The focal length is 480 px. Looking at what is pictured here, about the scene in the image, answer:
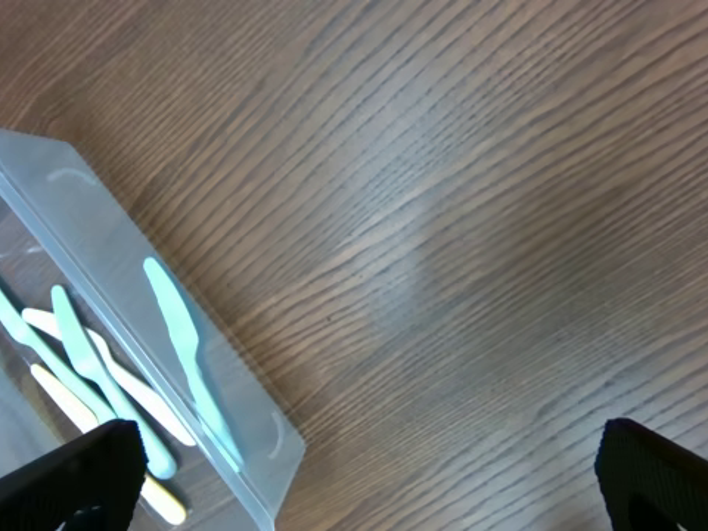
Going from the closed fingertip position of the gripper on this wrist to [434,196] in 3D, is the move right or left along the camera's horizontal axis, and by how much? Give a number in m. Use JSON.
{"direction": "right", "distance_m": 0.050}

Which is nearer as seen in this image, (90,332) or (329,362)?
(329,362)

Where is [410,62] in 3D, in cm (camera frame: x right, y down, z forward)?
(3.6, -12.6, 29.6)

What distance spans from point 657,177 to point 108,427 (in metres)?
0.303

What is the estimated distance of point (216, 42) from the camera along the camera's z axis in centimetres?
32.3

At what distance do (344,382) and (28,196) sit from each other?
22.7cm

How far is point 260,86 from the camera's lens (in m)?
0.321

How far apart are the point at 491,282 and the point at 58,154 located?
0.308 meters

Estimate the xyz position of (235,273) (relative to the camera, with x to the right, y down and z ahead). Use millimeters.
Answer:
(-86, 6, 348)

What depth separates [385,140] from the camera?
1.011 feet

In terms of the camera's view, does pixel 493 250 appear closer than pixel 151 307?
Yes

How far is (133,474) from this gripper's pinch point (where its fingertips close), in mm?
46

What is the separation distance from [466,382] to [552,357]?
0.190ft

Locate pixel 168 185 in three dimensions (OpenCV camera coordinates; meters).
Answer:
(-0.134, -0.058, 0.349)

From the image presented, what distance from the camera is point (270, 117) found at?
1.059 feet

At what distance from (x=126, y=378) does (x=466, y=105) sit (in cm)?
32.1

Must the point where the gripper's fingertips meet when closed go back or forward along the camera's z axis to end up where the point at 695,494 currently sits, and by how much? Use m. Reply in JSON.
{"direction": "back", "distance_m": 0.029}

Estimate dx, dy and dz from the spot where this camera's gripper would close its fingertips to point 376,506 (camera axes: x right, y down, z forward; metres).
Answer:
(0.015, 0.144, 0.259)

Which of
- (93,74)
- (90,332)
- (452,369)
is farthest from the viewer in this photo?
(90,332)

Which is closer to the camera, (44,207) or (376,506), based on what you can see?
(44,207)

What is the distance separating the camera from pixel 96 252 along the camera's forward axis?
29.3cm

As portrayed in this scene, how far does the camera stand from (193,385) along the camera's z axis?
356mm

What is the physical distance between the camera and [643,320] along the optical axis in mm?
290

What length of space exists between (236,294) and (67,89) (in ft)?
0.646

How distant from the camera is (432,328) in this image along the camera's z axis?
32.2 centimetres

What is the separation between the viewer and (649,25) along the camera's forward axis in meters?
0.264

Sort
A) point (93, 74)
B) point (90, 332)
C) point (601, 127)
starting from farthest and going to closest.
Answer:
1. point (90, 332)
2. point (93, 74)
3. point (601, 127)
